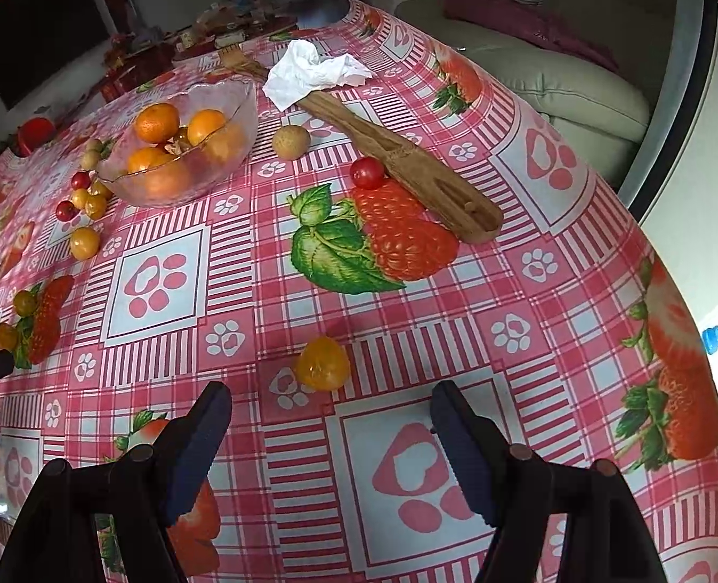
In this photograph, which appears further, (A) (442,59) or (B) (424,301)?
(A) (442,59)

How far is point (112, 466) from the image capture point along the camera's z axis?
5.7cm

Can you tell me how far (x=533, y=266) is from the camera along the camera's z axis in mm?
148

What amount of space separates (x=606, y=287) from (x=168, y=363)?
21.3 cm

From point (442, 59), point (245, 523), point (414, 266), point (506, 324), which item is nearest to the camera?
point (245, 523)

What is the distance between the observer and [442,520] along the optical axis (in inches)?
3.82

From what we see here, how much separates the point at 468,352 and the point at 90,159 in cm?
40.0

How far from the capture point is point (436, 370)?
129mm

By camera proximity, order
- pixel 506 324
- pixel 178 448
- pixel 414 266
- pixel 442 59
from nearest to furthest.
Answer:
pixel 178 448, pixel 506 324, pixel 414 266, pixel 442 59

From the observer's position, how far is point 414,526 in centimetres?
9.7

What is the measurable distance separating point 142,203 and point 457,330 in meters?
0.20

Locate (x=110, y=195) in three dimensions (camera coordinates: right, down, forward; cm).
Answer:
(-21.6, -8.8, 21.9)

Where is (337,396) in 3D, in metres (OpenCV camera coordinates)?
(-0.008, 0.042, 0.127)

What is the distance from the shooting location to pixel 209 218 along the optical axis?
0.614 feet

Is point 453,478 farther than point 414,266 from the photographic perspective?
No

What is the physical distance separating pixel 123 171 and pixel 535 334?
28.7 centimetres

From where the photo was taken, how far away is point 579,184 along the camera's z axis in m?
0.13

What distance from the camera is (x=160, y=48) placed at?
7.537 ft

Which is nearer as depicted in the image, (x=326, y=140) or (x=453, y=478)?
(x=453, y=478)

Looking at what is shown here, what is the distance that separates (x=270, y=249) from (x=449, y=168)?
114 millimetres

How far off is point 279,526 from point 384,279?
4.60 inches

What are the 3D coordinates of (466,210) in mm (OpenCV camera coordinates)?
(56, -42, 161)

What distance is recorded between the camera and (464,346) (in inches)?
5.27
